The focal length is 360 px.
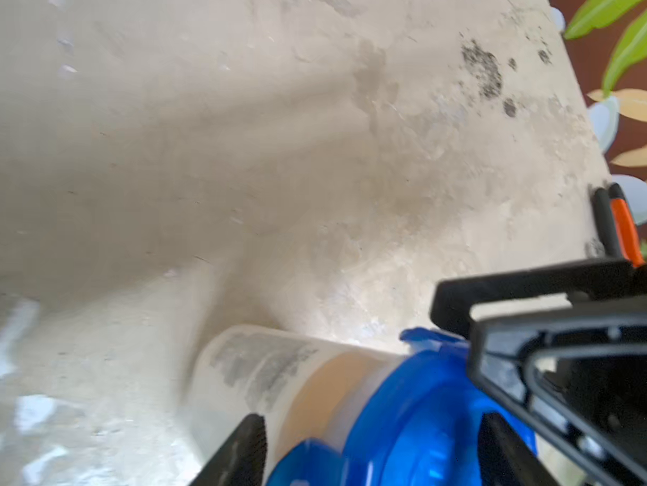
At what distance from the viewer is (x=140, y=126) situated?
21.7 cm

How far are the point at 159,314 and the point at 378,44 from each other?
24.0cm

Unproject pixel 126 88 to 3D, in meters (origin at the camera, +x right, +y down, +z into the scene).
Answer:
(-0.108, -0.081, 0.217)

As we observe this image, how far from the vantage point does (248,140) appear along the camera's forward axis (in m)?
0.237

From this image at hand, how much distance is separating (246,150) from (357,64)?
113 mm

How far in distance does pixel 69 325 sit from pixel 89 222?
0.048 metres

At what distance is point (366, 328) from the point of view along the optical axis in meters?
0.250

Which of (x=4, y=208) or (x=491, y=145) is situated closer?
(x=4, y=208)

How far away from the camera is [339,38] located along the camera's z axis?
0.271 metres

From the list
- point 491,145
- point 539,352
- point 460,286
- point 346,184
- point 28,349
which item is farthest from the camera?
point 491,145

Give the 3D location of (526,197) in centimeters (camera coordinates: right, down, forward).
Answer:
(20.2, -4.2, 32.6)

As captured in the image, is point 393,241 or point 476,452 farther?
point 393,241

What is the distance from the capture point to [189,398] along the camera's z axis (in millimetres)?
204

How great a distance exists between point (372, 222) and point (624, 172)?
415 mm

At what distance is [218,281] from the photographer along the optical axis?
0.725ft

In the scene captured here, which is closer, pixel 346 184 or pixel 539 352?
pixel 539 352

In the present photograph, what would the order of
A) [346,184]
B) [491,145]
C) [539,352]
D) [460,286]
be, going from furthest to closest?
[491,145] > [346,184] > [460,286] > [539,352]

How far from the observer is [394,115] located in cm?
28.0

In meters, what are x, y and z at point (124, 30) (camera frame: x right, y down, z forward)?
(-0.111, -0.114, 0.220)

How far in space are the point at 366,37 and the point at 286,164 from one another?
0.125 metres

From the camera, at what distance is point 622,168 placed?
1.409 ft

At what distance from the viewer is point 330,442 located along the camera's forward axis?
9.5 cm

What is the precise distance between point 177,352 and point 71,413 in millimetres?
48
